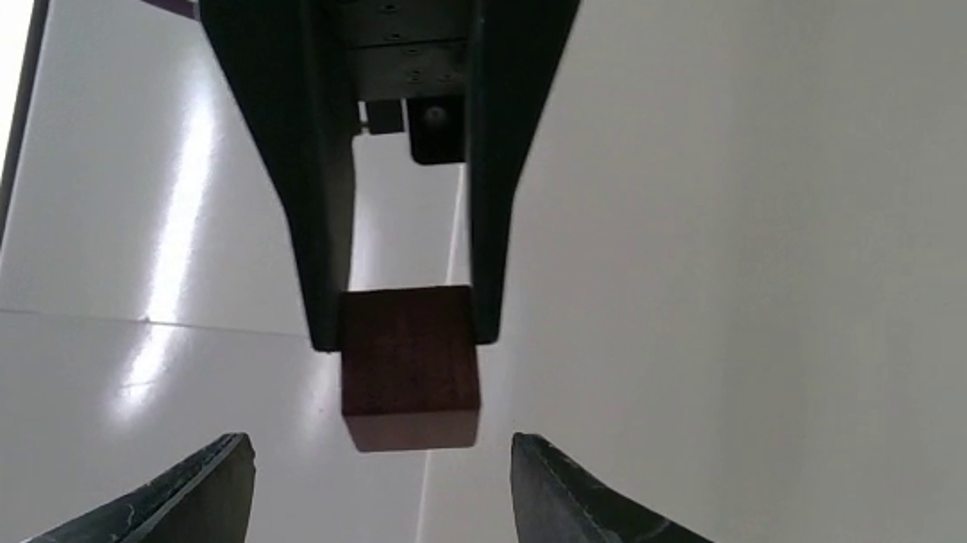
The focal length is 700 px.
The depth of the red-brown block is 14.9 cm.
The left/right displacement of the red-brown block relative to the tool tip is 0.8 cm right.
